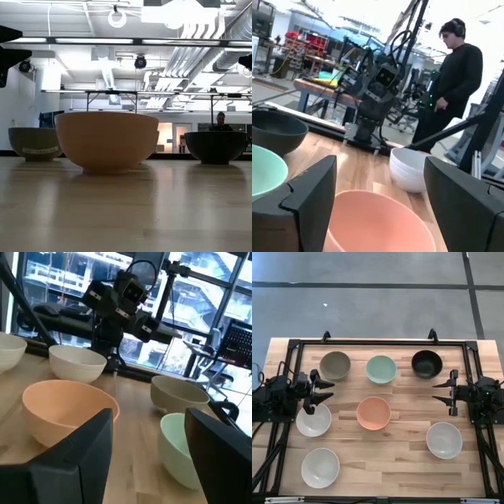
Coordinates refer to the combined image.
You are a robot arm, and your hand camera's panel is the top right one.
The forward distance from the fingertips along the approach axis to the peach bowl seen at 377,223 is 183 mm.
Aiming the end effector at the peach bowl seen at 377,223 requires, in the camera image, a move down.
